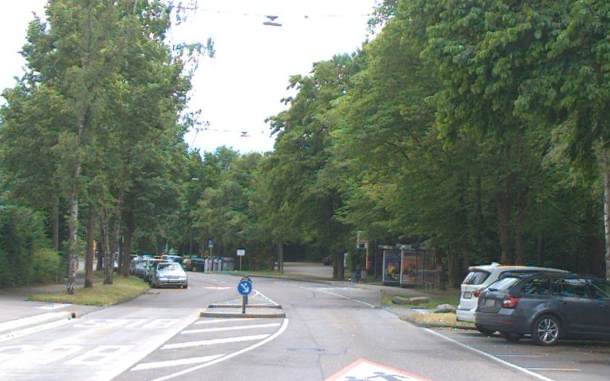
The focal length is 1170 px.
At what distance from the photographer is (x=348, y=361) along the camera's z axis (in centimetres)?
1839

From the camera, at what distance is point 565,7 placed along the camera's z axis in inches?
850

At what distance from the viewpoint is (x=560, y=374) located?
16.8 metres

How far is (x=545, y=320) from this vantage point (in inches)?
929

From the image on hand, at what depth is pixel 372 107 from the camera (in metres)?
45.8

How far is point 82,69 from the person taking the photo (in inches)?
1847

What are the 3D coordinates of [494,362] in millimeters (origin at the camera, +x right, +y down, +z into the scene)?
(3067, 2664, 18675)

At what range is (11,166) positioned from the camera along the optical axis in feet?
145

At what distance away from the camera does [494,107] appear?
26894 millimetres

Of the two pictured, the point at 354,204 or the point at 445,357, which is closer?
the point at 445,357

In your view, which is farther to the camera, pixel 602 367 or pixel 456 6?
pixel 456 6

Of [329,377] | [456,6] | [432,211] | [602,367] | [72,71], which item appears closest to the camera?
[329,377]

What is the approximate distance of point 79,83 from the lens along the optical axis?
39261 mm

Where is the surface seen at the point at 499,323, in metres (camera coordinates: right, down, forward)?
(4.03, 2.62, 23.86)

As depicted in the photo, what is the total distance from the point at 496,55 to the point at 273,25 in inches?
438

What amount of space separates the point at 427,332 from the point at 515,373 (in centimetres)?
1011

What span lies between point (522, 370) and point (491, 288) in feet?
22.8

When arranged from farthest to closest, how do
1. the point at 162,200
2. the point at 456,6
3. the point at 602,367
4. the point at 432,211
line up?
the point at 162,200 → the point at 432,211 → the point at 456,6 → the point at 602,367

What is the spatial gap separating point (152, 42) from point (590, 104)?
25.1 m

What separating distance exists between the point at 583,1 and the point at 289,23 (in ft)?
41.0

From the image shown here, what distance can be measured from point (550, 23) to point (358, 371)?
7882 millimetres

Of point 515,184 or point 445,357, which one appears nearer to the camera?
point 445,357

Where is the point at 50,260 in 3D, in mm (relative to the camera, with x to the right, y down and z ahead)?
(-12129, 3214, 56812)
